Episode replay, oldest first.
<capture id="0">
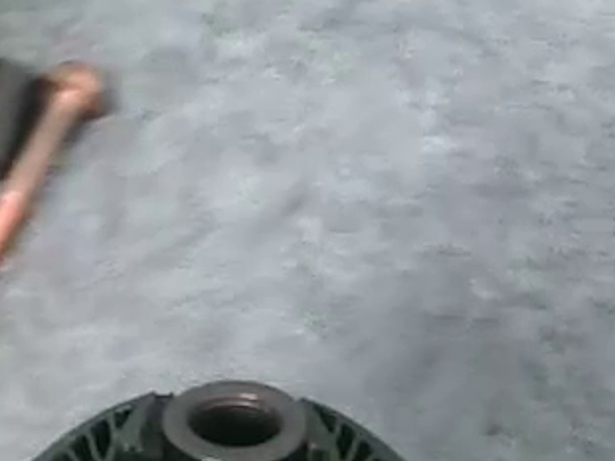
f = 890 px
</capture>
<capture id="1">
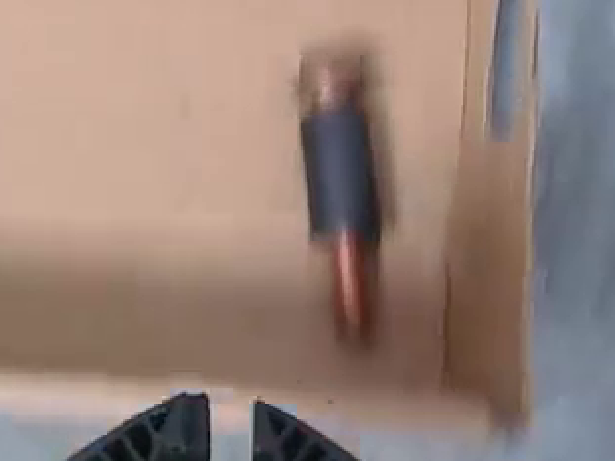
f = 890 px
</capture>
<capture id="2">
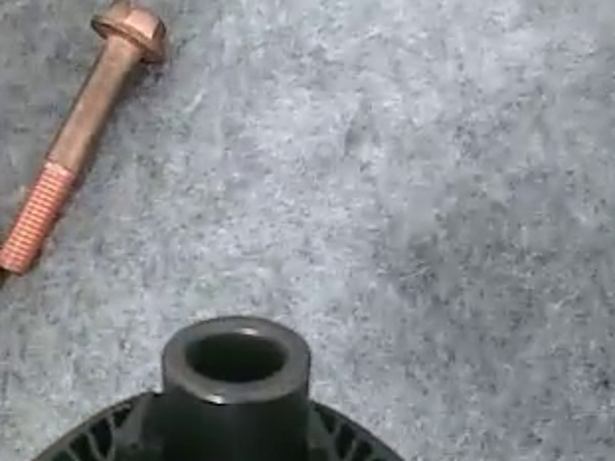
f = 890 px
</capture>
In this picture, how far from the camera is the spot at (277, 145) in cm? 22.9
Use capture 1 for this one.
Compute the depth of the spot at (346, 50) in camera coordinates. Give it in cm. 24.3
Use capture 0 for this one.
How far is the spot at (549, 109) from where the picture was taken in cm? 27.1
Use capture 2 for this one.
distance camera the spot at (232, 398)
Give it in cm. 10.3
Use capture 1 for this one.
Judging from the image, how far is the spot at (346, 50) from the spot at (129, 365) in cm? 10.2
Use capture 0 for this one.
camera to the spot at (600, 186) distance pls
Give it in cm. 25.9
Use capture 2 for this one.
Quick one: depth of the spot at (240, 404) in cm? 10.3
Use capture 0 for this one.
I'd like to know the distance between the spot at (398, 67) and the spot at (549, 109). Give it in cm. 4.7
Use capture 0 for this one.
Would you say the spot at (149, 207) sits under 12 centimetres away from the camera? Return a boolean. false
